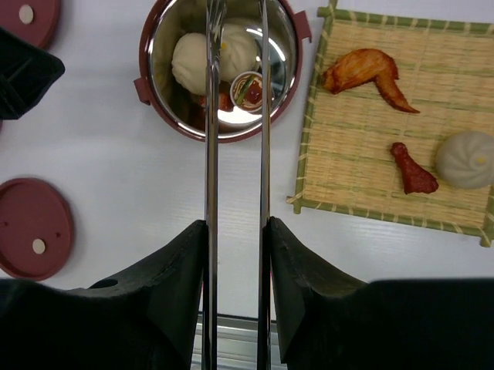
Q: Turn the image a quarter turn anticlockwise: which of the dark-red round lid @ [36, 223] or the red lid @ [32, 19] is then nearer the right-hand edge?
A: the dark-red round lid
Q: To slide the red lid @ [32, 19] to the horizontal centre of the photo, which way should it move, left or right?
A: right
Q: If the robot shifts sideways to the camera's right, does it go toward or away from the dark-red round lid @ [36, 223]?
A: away from
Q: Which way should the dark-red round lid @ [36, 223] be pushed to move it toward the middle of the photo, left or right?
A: right
